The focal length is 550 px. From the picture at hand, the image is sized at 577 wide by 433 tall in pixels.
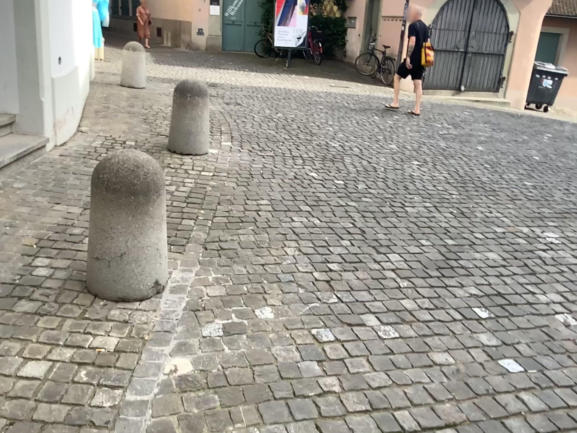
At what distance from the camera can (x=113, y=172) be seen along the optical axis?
248cm

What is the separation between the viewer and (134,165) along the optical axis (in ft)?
8.30

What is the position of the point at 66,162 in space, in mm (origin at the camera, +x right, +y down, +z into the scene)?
(-1866, -455, 4616)

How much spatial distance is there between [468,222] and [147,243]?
8.99 ft

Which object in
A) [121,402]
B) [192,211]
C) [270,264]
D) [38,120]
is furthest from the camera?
[38,120]

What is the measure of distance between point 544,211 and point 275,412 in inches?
150

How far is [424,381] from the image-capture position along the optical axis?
2.33m

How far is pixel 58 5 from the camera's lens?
4705mm

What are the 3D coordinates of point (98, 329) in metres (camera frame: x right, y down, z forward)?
(-0.82, 0.49, 2.39)

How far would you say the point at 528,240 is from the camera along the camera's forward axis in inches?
165

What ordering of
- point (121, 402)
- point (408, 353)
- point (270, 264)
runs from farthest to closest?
1. point (270, 264)
2. point (408, 353)
3. point (121, 402)

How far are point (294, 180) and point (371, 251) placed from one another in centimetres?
144

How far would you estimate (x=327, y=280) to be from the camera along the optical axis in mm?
3122

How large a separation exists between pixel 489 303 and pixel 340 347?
3.56ft

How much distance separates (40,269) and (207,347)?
107 centimetres

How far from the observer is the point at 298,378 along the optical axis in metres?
2.24

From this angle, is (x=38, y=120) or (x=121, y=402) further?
(x=38, y=120)

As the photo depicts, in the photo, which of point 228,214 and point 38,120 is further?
point 38,120

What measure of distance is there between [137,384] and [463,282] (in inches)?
80.4

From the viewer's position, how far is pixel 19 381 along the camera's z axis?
6.61 feet

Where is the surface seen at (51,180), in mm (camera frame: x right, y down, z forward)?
(-1775, -268, 4102)

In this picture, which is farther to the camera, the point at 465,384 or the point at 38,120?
the point at 38,120

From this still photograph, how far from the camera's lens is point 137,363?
7.25 ft
